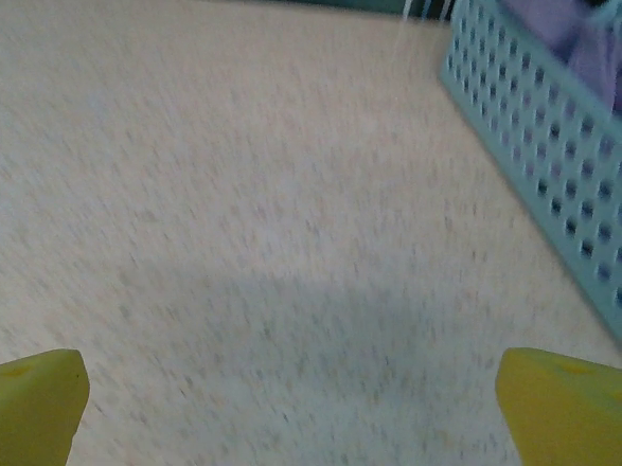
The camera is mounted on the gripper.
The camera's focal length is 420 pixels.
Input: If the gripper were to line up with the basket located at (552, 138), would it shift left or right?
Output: Right.
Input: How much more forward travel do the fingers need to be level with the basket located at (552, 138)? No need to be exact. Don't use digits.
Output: One hundred sixty-three millimetres.
